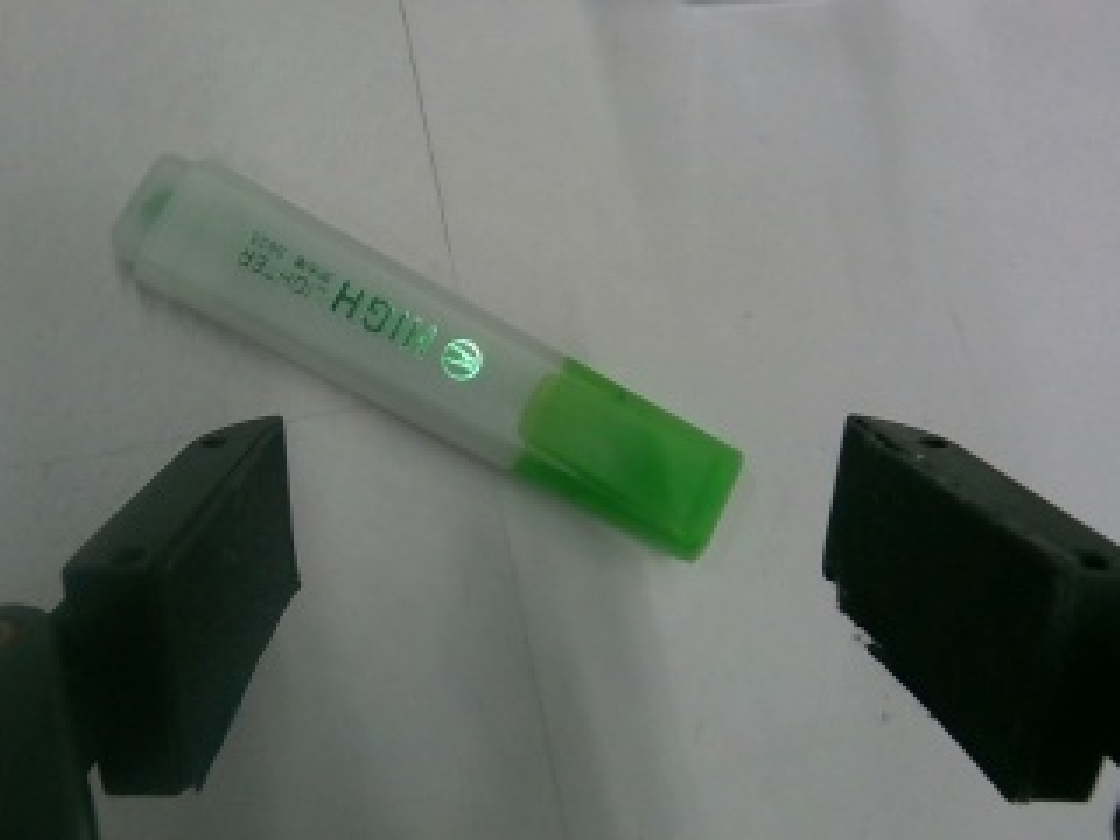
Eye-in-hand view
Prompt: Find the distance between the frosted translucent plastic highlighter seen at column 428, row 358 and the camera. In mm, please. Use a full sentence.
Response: The range from the camera to the frosted translucent plastic highlighter seen at column 428, row 358 is 137 mm.

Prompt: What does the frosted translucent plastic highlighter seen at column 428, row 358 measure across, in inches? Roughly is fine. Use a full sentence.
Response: To grasp the frosted translucent plastic highlighter seen at column 428, row 358, the gripper must open about 1 in.

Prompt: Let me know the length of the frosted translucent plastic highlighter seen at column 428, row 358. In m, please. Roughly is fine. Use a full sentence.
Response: The estimate for the length of the frosted translucent plastic highlighter seen at column 428, row 358 is 0.12 m.

